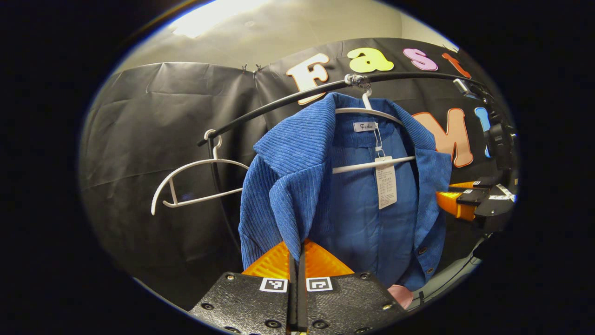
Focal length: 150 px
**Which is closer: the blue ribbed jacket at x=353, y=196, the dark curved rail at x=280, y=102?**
The blue ribbed jacket, it seems.

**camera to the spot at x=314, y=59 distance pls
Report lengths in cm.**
It's roughly 58.6 centimeters from the lens.

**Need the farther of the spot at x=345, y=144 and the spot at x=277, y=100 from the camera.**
The spot at x=277, y=100, by depth.

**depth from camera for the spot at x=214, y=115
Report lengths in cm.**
Close to 53.0 centimeters.

